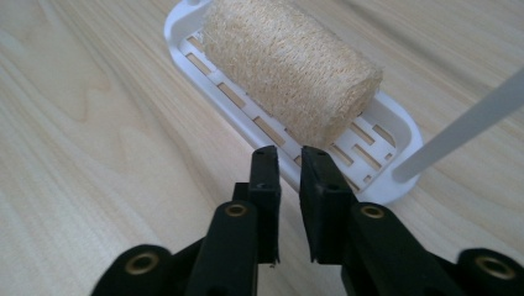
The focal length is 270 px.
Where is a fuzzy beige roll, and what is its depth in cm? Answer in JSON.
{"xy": [310, 79], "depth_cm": 10.7}
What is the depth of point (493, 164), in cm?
14.0
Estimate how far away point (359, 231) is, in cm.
6.3
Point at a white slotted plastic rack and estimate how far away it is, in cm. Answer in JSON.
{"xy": [381, 139], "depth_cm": 14.4}
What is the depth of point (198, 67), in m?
0.164
